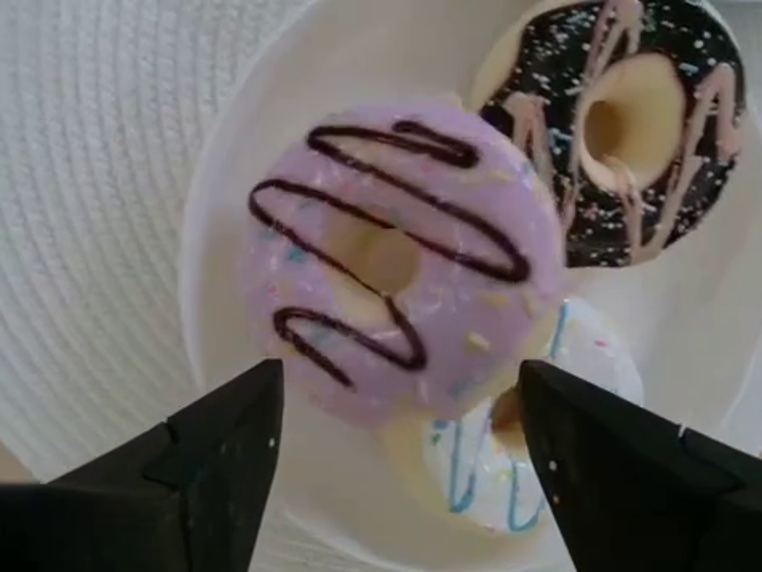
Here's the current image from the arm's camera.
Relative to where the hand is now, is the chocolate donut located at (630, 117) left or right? right
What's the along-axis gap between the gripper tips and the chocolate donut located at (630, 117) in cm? 5.9
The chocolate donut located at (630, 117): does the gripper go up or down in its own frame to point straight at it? up
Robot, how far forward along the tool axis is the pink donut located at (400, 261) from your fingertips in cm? 1.7
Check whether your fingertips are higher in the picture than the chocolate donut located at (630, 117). no
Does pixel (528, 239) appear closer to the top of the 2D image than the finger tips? yes
